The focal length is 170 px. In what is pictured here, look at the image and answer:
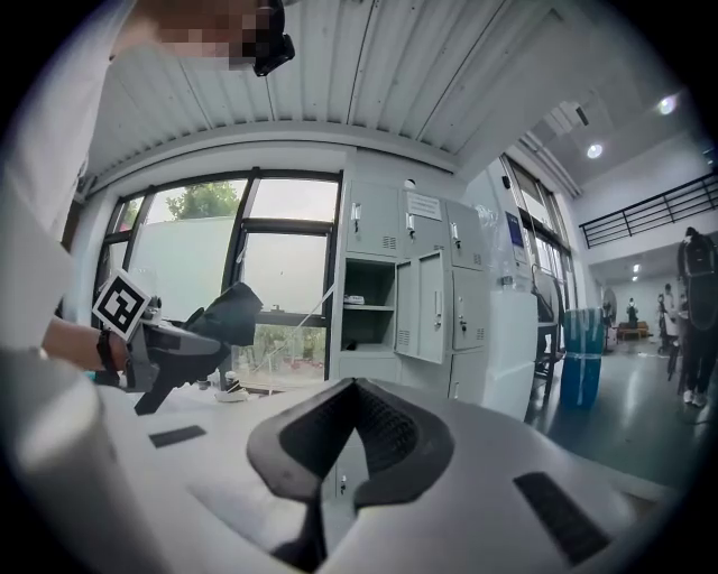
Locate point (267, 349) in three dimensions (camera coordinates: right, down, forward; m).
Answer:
(-0.770, 0.496, 1.290)

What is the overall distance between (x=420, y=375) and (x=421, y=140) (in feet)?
7.055

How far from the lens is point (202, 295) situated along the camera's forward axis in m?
1.210

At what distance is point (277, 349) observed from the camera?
129.5 centimetres

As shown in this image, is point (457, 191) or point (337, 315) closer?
point (337, 315)

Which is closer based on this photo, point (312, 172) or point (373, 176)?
point (373, 176)

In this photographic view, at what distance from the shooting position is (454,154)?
1.484 m

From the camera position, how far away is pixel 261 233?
4.532ft

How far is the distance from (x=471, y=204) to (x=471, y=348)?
1.604m

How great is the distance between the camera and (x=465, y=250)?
88.2 cm

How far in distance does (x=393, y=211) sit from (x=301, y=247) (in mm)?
913

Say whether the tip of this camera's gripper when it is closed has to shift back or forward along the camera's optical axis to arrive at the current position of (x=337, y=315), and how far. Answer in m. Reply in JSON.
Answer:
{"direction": "forward", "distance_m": 0.600}

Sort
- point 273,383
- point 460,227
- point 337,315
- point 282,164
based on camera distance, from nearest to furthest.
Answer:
point 337,315
point 460,227
point 273,383
point 282,164

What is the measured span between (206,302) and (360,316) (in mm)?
1369

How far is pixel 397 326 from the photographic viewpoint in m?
0.754

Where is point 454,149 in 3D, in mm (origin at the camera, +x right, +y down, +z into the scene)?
(1085, -1595, 1430)

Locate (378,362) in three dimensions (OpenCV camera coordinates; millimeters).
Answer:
(88, 320, 715)

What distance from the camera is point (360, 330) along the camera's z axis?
1.126m

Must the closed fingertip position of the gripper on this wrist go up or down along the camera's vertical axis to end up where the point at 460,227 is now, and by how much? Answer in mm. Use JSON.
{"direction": "up", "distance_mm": 439}

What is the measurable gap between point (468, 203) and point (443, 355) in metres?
1.800

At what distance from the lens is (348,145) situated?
133.8cm

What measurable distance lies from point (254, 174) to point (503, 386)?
8.863 feet

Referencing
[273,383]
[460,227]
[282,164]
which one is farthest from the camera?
[282,164]

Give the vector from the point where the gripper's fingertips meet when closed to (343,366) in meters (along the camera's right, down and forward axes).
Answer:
(-0.057, 0.270, 0.580)

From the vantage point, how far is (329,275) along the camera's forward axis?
141.1cm

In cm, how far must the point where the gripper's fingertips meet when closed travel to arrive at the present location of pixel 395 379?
72.9

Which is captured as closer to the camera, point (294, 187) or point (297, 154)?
point (297, 154)
